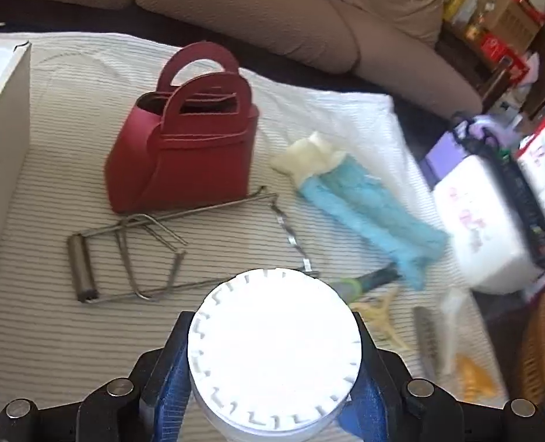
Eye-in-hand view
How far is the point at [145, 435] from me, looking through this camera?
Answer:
6.4 cm
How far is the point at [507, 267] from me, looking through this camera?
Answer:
35.6 cm
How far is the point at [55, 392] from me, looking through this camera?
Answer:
16.9 cm
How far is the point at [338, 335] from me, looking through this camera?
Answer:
8.8 cm
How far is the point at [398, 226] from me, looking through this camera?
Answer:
38.9 cm
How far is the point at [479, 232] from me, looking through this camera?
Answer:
39.3 cm
